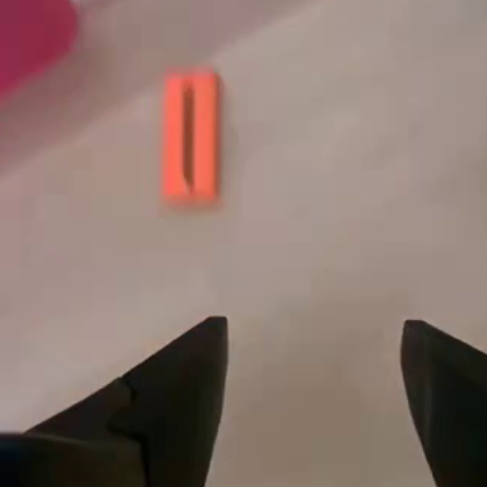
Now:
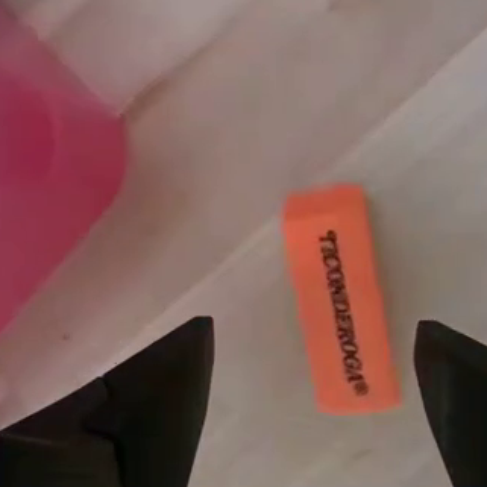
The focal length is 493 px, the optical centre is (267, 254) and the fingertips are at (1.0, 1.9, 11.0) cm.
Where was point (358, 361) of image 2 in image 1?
[193, 166]
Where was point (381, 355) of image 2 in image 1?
[209, 167]
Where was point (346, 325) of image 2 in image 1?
[189, 143]
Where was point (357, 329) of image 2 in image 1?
[195, 146]
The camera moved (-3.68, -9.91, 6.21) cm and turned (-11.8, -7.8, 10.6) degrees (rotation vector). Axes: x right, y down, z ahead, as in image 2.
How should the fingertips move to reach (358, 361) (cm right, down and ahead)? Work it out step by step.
In image 1: (193, 166)
Lens distortion: small
Corrected for the turn = (193, 166) rotated by (11.8, 7.8, -10.6) degrees = (233, 68)
Parallax in y = 68 - 361 = -293 px
Pixels from centre = 68 - 254 = -186 px
Depth = (focal length * move down - pixels from centre * move ahead) / parallax = (493 * (-9.91) - (-186) * 6.21) / (-293) = (-4885.63 - (-1155.06)) / (-293) = -3730.57 / (-293) = 12.7 cm
Right of the camera = (x - centre x) * depth / focal length = (358 - 267) * 12.7 / 493 = 2.3 cm
Down from the camera = (y - centre y) * depth / focal length = (361 - 254) * 12.7 / 493 = 2.8 cm
From the fingertips = (right, down, depth) - fingertips = (2.3, 2.8, 12.7) - (1.0, 1.9, 11.0) = (1.3, 0.9, 1.7) cm
Between the fingers? maybe
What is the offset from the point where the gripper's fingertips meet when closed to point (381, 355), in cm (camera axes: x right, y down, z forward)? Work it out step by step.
In image 1: (209, 167)
Lens distortion: small
Corrected for the turn = (209, 167) rotated by (11.8, 7.8, -10.6) degrees = (249, 65)
Parallax in y = 65 - 355 = -290 px
Pixels from centre = 65 - 254 = -189 px
Depth = (focal length * move down - pixels from centre * move ahead) / parallax = (493 * (-9.91) - (-189) * 6.21) / (-290) = (-4885.63 - (-1173.69)) / (-290) = -3711.94 / (-290) = 12.8 cm
Right of the camera = (x - centre x) * depth / focal length = (381 - 267) * 12.8 / 493 = 3.0 cm
Down from the camera = (y - centre y) * depth / focal length = (355 - 254) * 12.8 / 493 = 2.6 cm
From the fingertips = (right, down, depth) - fingertips = (3.0, 2.6, 12.8) - (1.0, 1.9, 11.0) = (2.0, 0.7, 1.8) cm
Between the fingers? maybe
